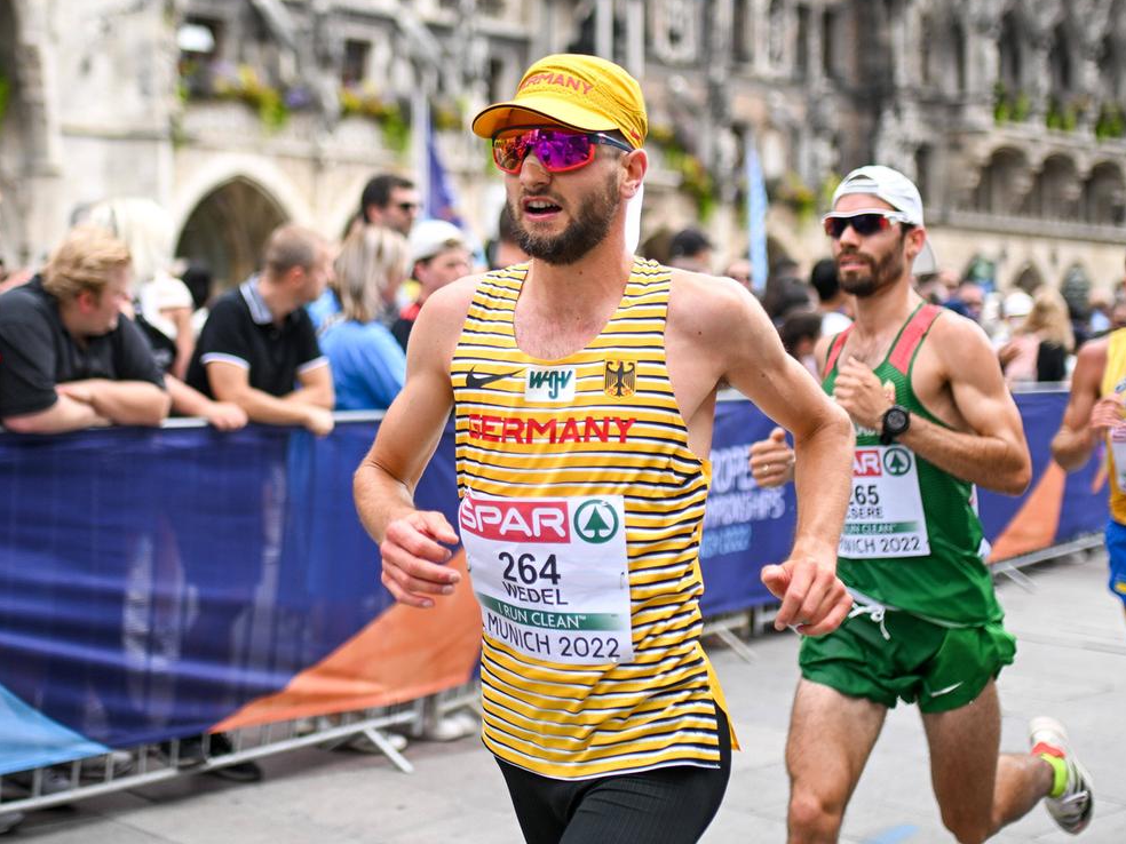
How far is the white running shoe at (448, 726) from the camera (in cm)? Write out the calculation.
Edges: (419, 735), (477, 723)
Physical size parallel to the image plane: about 28.5 cm
Size in the image = sqrt((477 - 419)^2 + (735 - 723)^2) = 59 px
Focal length: about 1710 px
Distance = focal length * physical size / size in the image = 1710 * 28.5 / 59 = 826.0 cm
